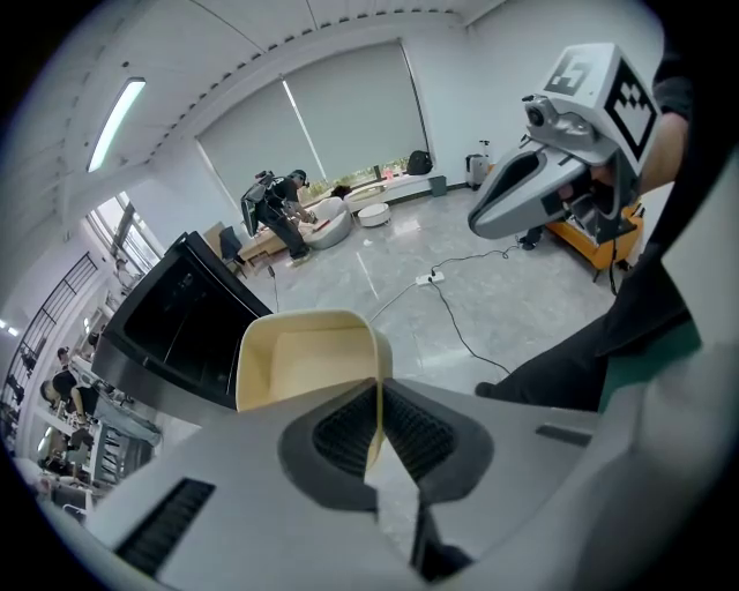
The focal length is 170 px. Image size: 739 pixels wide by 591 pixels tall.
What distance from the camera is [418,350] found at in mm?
1033

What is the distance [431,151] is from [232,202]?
11.671 ft

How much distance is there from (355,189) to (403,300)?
232.7cm

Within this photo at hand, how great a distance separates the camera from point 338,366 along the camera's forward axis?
0.151 meters

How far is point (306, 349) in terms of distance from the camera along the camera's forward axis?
159 mm

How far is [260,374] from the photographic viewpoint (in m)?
0.158

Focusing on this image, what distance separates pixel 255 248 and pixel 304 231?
0.869 metres

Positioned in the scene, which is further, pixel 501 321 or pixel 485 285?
pixel 485 285

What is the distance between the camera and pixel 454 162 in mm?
2251

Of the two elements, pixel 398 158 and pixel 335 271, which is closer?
pixel 335 271

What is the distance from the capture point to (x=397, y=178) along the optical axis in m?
2.564

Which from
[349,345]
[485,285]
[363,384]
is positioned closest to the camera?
[363,384]

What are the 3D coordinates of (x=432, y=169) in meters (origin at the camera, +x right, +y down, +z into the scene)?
(0.980, -2.035, 2.388)

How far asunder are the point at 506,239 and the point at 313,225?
2510mm

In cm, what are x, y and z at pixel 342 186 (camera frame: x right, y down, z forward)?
(-49.3, -179.8, 260.9)

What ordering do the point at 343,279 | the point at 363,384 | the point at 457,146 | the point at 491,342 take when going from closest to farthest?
1. the point at 363,384
2. the point at 491,342
3. the point at 343,279
4. the point at 457,146

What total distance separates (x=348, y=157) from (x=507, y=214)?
10.276 feet

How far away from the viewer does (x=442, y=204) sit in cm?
229.2

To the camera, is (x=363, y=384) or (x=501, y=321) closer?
(x=363, y=384)

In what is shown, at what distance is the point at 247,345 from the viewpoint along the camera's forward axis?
157 mm

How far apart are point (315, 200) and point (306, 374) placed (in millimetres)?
3287

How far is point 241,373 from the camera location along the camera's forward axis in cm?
15.0

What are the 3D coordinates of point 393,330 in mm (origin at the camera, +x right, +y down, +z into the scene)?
(146, 253, 1182)
